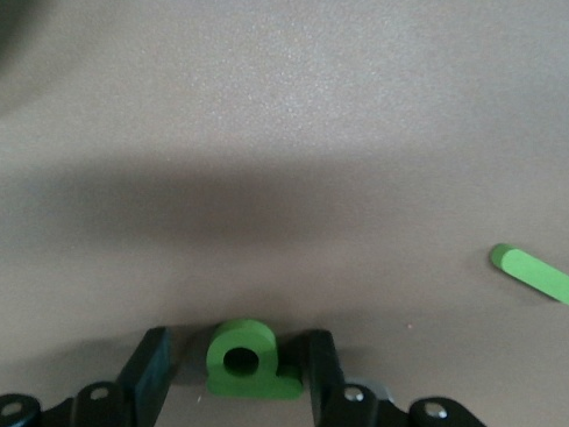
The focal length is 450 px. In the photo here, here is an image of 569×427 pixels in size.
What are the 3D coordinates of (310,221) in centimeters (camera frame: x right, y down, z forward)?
(0.8, 0.3, 15.1)

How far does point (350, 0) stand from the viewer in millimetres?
140

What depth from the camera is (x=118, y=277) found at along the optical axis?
15.1 cm

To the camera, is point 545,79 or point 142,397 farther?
point 545,79

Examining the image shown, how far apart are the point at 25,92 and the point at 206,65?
0.194 ft

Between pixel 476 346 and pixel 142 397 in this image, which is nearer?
pixel 142 397

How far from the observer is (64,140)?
143 millimetres

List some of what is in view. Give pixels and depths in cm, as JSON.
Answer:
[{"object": "green bar", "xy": [538, 276], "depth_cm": 14.9}]

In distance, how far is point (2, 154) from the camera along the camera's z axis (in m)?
0.143

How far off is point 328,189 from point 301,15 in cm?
5.6

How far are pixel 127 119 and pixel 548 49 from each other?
13.9cm

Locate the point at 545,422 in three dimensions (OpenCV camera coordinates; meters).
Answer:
(0.093, 0.075, 0.166)

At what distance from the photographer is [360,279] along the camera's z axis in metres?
0.155

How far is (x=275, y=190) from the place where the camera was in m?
0.149

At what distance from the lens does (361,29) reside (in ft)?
0.464

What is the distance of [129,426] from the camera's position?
119 mm

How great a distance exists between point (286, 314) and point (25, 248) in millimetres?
91
